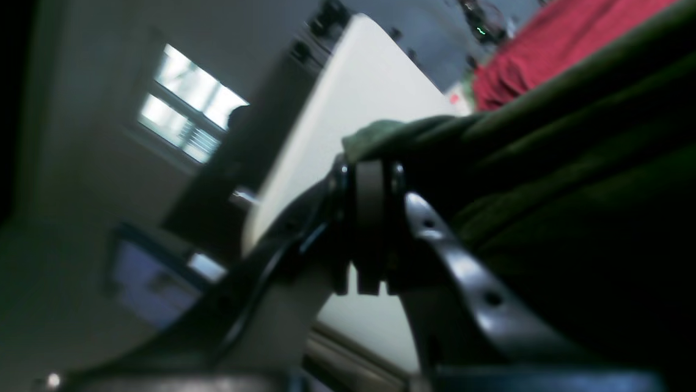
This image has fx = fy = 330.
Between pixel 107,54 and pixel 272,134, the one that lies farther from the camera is pixel 107,54.
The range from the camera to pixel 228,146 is one hundred thirteen centimetres.
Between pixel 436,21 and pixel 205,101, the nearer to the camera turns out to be pixel 436,21.
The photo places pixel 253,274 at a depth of seven centimetres.
